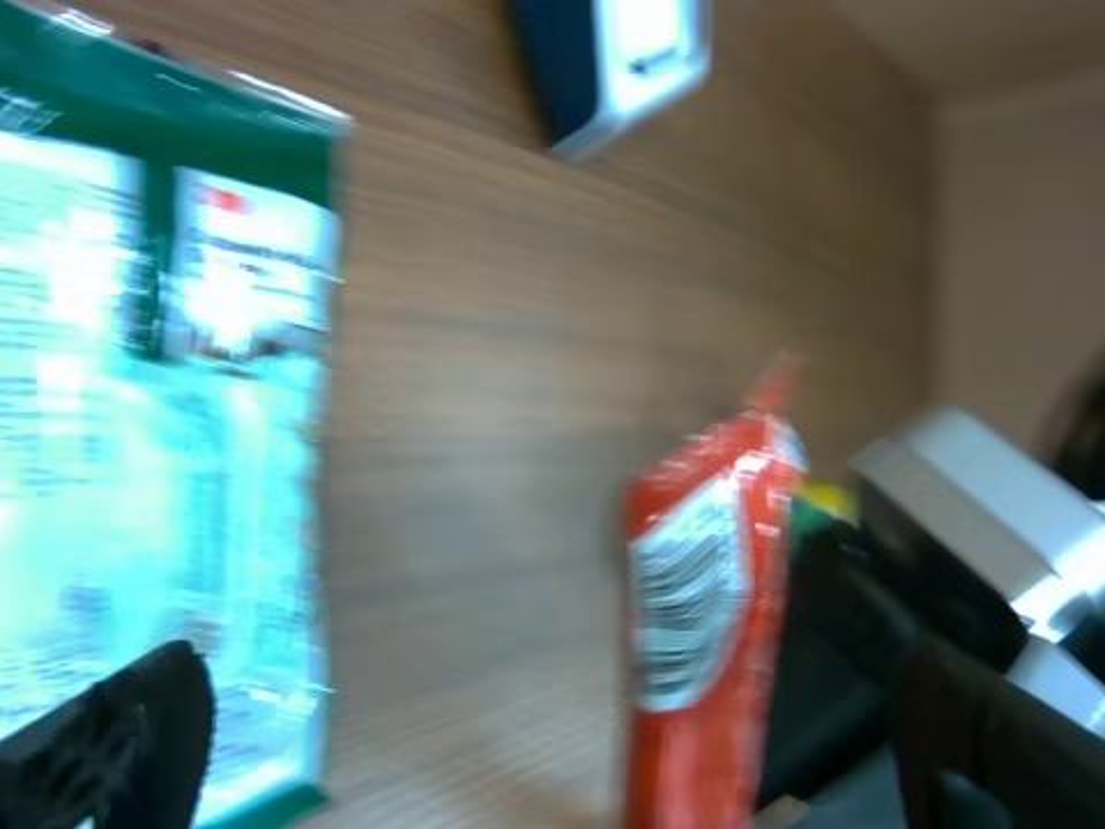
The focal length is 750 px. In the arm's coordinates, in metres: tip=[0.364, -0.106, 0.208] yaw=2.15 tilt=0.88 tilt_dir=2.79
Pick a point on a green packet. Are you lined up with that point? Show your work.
Green packet: pixel (125, 222)
Spot straight below the gripper: (116, 525)
Error right in the image ~ 0.002 m
Error up in the image ~ 0.102 m
Image right, in the arm's axes = (cos(yaw), sin(yaw)) = (cos(2.15), sin(2.15)) = (-0.547, 0.837)
Image up, in the arm's axes = (-sin(yaw), cos(yaw)) = (-0.837, -0.547)
Move = error right * image right + error up * image up = 0.002 * (-0.547, 0.837) + 0.102 * (-0.837, -0.547) = (-0.086, -0.054) m
Goal = tip + move = (0.364, -0.106) + (-0.086, -0.054) = (0.278, -0.160) m
Distance to move = sqrt((-0.086)**2 + (-0.054)**2) = 0.102 m
Lined up (within 0.02 m)? 0.102 >= 0.02, so no
